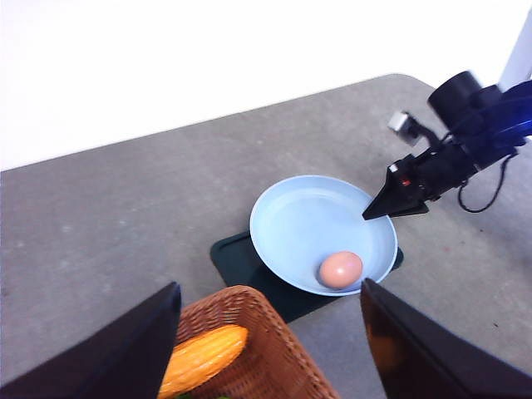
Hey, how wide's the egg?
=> About 5.8 cm.
